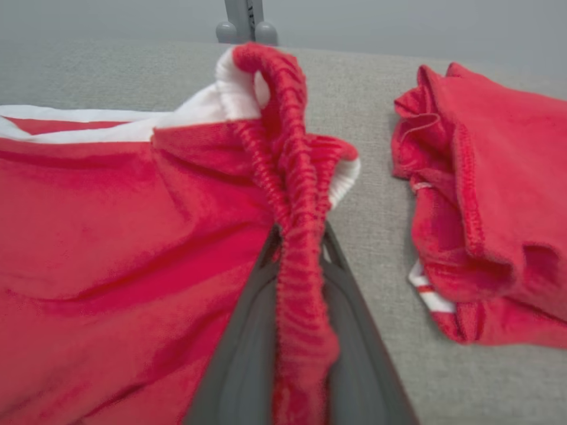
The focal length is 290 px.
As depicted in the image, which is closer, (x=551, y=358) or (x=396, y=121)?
(x=551, y=358)

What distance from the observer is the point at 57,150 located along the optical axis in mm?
162

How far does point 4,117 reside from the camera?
0.622 ft

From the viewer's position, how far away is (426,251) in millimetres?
122

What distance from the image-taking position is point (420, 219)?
0.14 m

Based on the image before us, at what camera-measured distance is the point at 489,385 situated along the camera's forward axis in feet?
0.37

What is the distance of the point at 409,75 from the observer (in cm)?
22.9

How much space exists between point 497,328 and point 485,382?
2.4cm

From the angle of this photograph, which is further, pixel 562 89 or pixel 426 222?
pixel 562 89

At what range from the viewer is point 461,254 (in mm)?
112

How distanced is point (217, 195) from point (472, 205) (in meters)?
0.11

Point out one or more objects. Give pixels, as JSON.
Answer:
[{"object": "gathered elastic waistband", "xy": [297, 177]}]

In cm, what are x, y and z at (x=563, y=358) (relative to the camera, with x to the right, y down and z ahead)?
(12.5, 6.6, 11.6)

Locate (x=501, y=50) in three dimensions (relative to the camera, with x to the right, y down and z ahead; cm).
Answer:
(37.2, -27.7, 45.2)

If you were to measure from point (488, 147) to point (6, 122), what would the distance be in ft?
0.89

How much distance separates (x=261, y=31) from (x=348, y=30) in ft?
0.49

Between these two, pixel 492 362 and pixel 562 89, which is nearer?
pixel 492 362

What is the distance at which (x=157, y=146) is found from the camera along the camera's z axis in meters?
0.15
